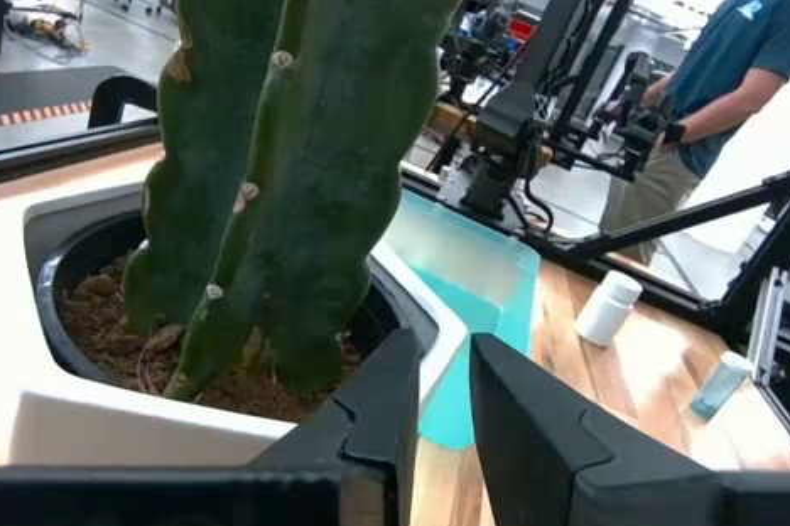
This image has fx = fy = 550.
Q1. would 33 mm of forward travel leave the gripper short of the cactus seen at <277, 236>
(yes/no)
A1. Yes

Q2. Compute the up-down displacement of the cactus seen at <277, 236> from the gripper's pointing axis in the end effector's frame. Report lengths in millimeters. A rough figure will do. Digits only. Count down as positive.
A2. -13

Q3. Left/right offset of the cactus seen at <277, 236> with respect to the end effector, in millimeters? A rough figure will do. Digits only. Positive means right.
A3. -43

